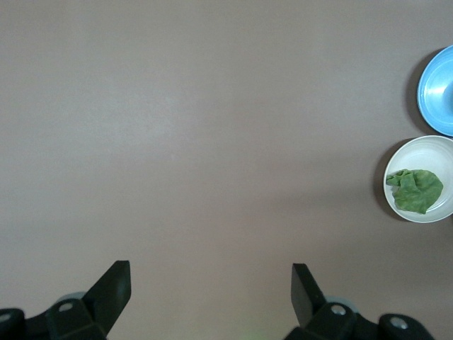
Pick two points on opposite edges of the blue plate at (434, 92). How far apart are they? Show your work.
Physical span ≈ 15.2 cm
Opposite edges: (435, 57), (435, 129)
Apparent span = 129 − 57 = 72 px
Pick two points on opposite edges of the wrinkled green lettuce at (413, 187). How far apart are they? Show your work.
Physical span ≈ 9.3 cm
Opposite edges: (408, 210), (417, 170)
Apparent span = √((417 − 408)² + (210 − 170)²) = 41 px
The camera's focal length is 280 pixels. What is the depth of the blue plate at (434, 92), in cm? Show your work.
Depth = focal length × physical span ÷ apparent span = 280 × 15.2 ÷ 72 = 59.1 cm
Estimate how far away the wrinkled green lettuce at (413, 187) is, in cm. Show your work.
Depth = focal length × physical span ÷ apparent span = 280 × 9.3 ÷ 41 = 63.5 cm
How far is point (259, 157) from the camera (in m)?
0.630
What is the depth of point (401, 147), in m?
0.598
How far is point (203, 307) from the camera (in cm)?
68.4
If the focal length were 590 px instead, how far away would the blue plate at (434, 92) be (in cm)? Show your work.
Depth = focal length × physical span ÷ apparent span = 590 × 15.2 ÷ 72 = 124.6 cm
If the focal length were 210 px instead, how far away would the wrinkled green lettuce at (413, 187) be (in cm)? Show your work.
Depth = focal length × physical span ÷ apparent span = 210 × 9.3 ÷ 41 = 47.6 cm
